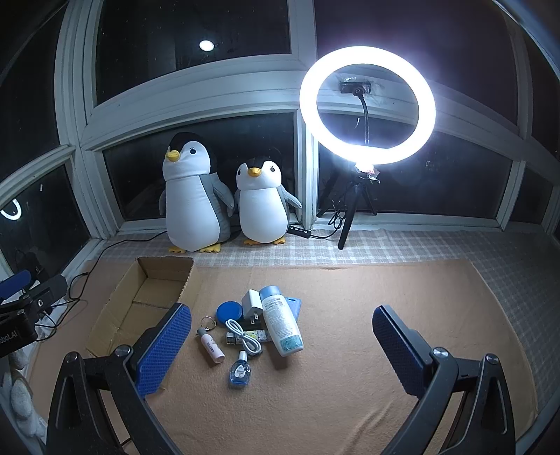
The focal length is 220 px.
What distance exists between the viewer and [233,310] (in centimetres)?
37.3

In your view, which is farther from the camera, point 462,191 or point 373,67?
point 462,191

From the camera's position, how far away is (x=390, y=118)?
0.414 m

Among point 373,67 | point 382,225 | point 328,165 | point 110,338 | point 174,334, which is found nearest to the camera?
point 174,334

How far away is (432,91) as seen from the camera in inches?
13.23

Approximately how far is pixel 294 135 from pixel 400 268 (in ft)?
1.356

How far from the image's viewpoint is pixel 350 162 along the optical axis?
0.489 m

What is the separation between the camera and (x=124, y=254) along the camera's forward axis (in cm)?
53.9

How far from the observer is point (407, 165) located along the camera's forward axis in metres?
0.525

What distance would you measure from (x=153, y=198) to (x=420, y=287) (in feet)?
2.630

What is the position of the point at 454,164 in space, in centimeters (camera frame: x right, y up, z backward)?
(56.2, 25.4, -49.6)

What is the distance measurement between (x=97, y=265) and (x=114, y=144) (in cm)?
38.2

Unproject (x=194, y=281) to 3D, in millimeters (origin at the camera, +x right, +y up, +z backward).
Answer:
(-172, -76, -397)

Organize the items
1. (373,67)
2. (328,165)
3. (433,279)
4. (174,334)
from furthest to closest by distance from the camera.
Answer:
(328,165) > (433,279) > (373,67) > (174,334)

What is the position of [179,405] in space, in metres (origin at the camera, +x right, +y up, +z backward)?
(-0.155, -0.247, -0.232)

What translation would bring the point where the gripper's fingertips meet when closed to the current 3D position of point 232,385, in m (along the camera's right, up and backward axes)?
(-0.075, -0.179, -0.140)

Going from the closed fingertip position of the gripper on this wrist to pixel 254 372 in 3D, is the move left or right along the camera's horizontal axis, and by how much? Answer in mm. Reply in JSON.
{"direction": "left", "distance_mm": 42}

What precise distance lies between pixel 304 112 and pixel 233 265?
1.198 ft

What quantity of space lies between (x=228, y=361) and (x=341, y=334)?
0.194 m

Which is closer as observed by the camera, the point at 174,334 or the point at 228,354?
the point at 174,334

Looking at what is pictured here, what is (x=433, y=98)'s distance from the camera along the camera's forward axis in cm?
23.9

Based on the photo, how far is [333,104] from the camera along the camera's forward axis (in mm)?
392

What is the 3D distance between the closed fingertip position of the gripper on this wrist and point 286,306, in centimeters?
23.9

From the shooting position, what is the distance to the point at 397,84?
0.339 meters

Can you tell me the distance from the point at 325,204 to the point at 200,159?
1.162 feet

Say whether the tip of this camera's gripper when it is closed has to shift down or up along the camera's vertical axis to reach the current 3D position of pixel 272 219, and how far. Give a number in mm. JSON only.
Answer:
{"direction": "up", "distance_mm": 92}

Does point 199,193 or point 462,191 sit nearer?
point 199,193
